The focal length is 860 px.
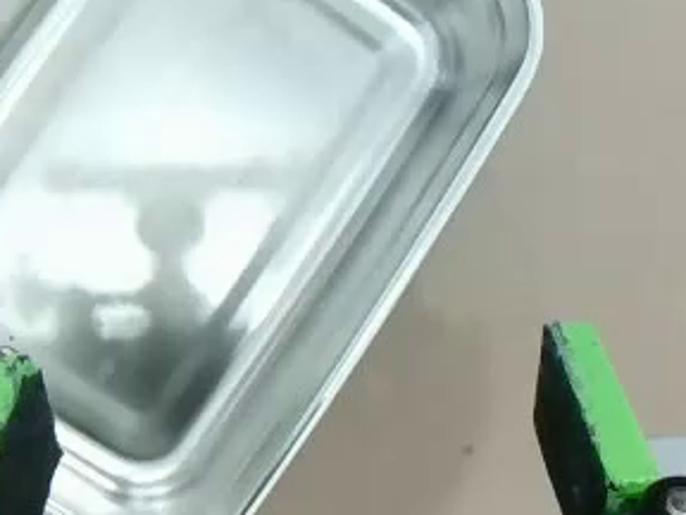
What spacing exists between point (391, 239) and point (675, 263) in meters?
0.110

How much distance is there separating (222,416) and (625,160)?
0.152 m

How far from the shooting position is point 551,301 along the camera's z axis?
0.271 metres

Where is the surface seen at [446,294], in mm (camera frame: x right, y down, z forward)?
(32, 11, 264)

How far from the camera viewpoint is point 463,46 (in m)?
0.254

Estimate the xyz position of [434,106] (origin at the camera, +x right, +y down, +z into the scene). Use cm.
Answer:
(2.8, -4.6, 26.0)

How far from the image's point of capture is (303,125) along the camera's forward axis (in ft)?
0.833

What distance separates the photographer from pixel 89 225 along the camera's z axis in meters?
0.242

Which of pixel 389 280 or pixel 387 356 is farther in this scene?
pixel 387 356

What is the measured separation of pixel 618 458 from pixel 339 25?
18.1cm

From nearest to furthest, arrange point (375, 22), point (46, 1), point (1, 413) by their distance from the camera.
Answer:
point (1, 413), point (46, 1), point (375, 22)

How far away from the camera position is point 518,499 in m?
0.270

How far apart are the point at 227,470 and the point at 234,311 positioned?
46 millimetres

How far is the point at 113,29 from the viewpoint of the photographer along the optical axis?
242 mm

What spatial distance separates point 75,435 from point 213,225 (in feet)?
0.242

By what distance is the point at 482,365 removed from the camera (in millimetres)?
267

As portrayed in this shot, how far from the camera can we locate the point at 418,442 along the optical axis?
10.37 inches

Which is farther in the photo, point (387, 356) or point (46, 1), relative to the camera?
point (387, 356)

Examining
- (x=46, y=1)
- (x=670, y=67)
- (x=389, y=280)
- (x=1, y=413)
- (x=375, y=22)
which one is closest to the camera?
(x=1, y=413)

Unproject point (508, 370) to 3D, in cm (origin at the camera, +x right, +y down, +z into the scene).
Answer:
(5.2, 3.6, 26.9)

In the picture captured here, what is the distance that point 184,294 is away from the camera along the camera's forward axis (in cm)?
24.8

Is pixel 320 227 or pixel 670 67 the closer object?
pixel 320 227

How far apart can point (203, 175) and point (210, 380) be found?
60mm
